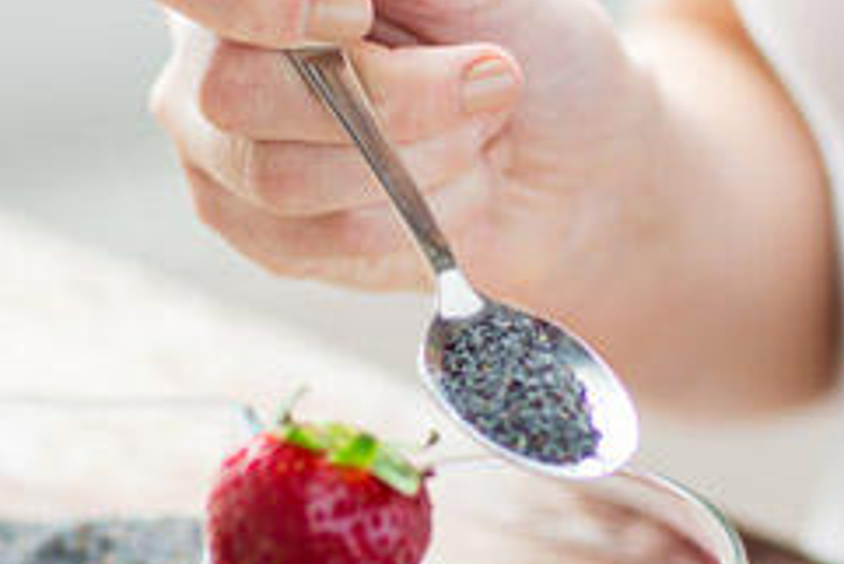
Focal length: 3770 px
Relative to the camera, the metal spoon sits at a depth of 0.660 m.
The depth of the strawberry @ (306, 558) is 0.589 m.
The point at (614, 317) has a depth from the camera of 0.835 m.
